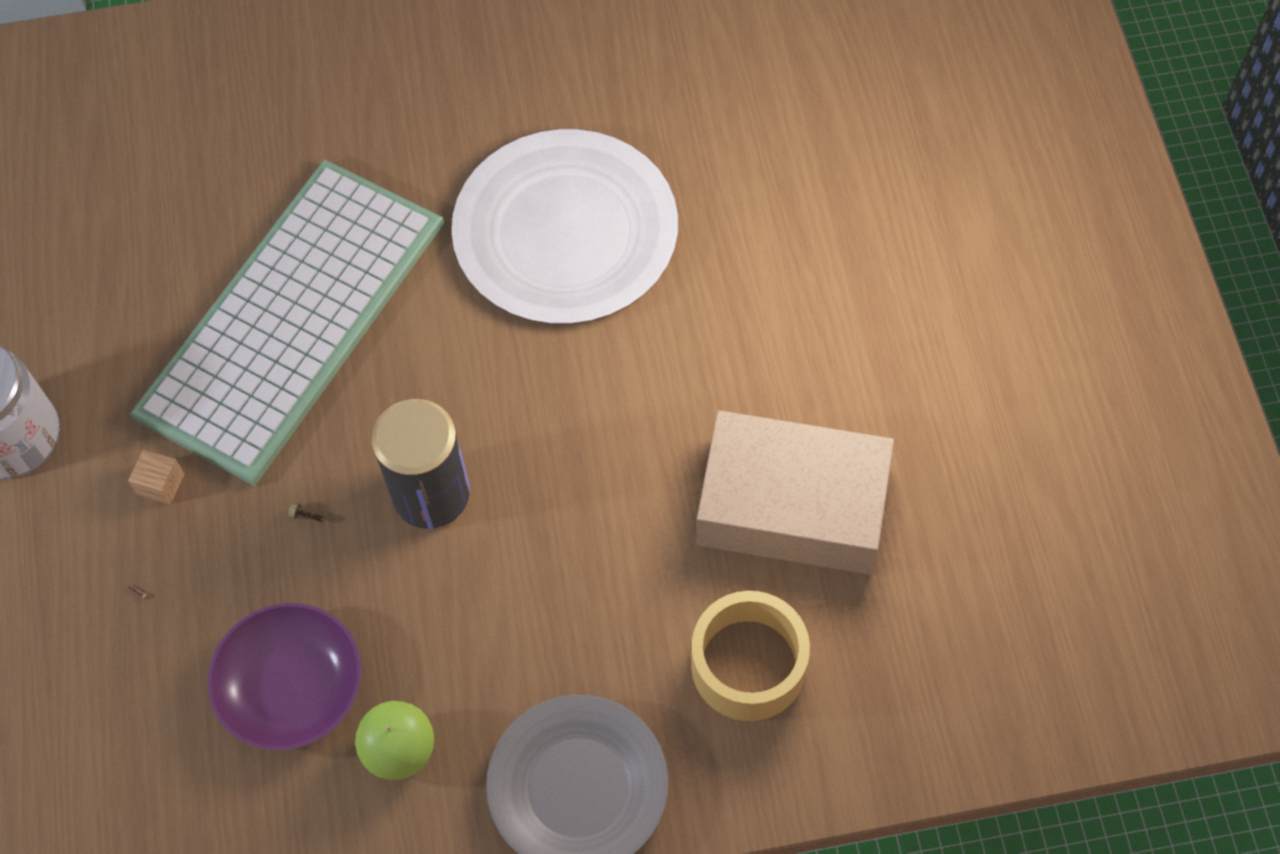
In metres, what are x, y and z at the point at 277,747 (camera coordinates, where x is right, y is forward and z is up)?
(-0.285, 1.439, -0.252)

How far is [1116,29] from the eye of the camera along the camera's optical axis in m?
1.754

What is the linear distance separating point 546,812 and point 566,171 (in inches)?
23.43

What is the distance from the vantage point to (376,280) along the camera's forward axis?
5.348 feet

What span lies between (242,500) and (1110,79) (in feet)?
2.925

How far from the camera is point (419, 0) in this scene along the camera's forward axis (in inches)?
70.26

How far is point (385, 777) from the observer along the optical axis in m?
1.423

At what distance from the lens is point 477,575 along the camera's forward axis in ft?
5.005

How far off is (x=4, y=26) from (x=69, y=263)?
0.286 m

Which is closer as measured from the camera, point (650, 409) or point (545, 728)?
point (545, 728)

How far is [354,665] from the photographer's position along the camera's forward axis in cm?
147.2

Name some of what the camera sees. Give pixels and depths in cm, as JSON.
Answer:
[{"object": "keyboard", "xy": [287, 321], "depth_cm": 161.7}, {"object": "box", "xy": [794, 492], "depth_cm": 149.1}]

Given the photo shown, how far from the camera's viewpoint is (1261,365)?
2.476m

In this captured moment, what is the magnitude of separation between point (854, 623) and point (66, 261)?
781mm

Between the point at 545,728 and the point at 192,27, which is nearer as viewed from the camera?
the point at 545,728

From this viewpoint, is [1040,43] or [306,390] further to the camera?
[1040,43]

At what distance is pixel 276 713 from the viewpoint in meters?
1.473

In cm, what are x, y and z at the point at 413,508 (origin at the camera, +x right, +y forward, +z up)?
(-18.6, 150.1, -6.7)
